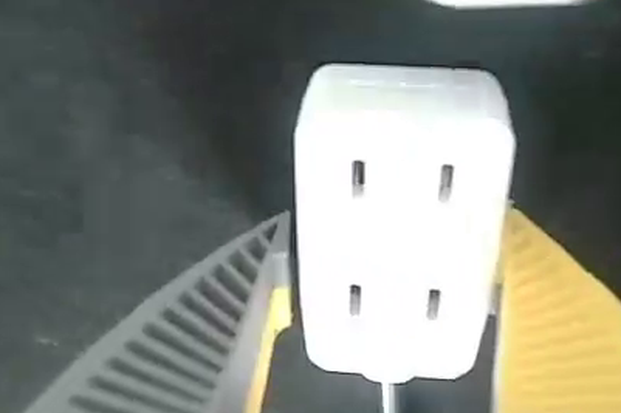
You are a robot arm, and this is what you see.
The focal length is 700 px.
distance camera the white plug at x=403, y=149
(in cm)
9.6 cm

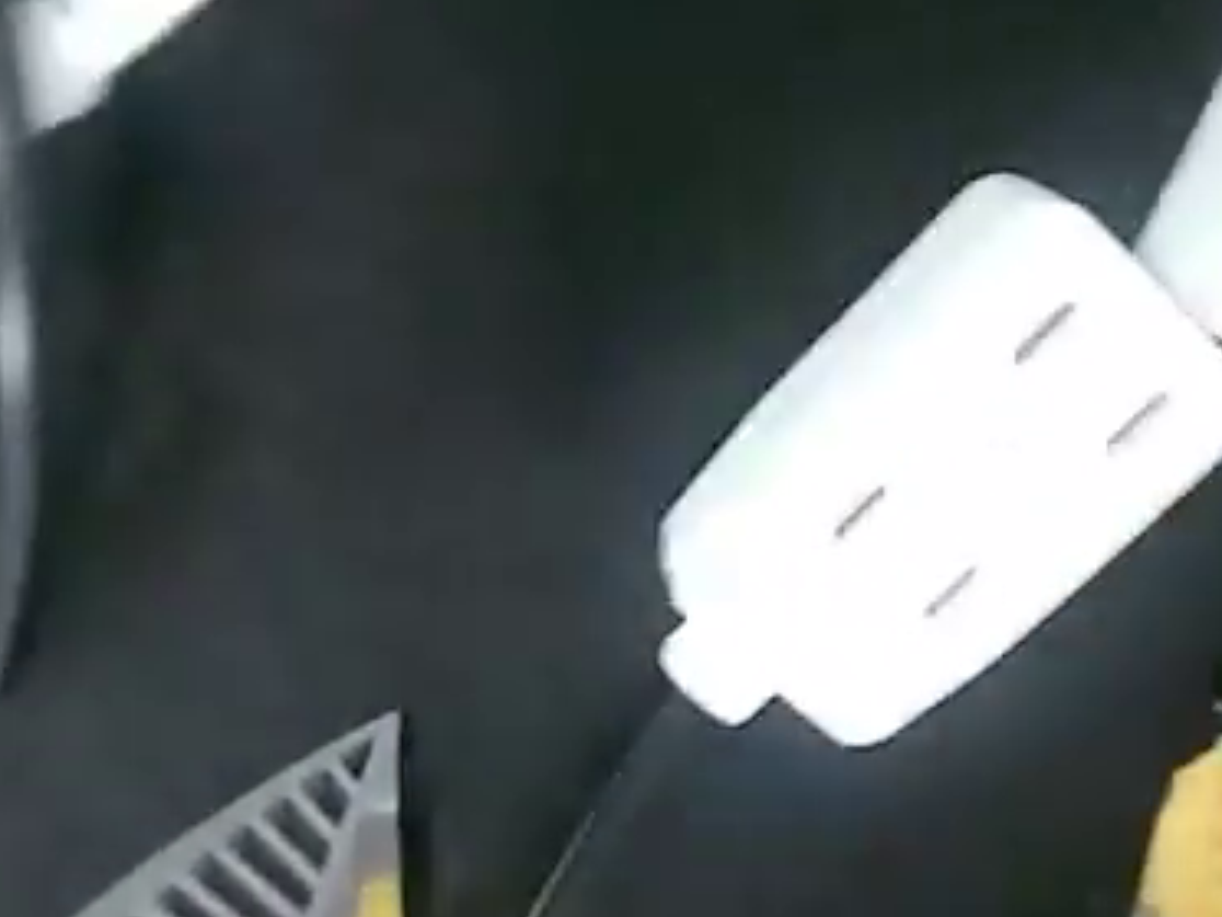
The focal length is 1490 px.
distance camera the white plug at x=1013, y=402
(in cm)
13.2 cm

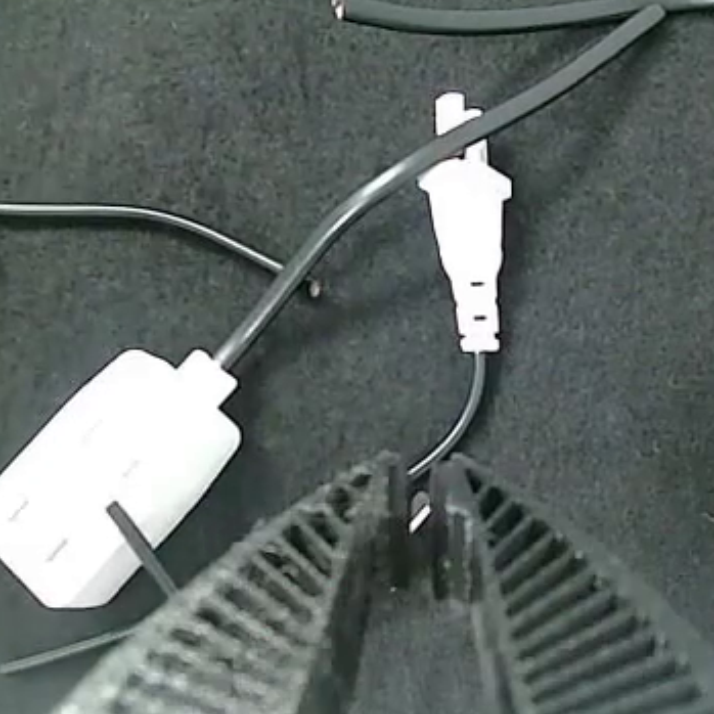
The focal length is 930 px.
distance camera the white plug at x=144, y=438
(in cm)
18.4 cm

